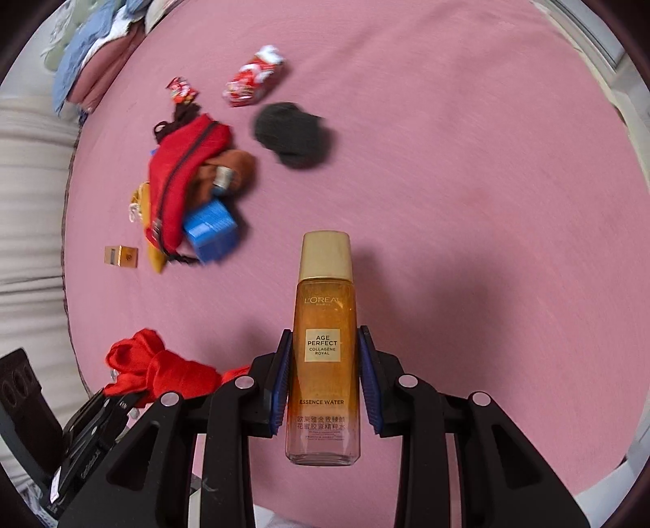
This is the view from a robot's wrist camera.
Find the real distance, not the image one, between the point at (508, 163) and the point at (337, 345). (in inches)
around 8.2 inches
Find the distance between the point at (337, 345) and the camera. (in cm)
around 10.6 centimeters
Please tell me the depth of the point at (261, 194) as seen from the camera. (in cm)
around 25.3 centimeters
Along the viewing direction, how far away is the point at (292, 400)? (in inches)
around 3.6 inches
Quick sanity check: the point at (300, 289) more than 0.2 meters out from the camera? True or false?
false
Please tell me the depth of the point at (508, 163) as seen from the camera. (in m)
around 0.158 meters
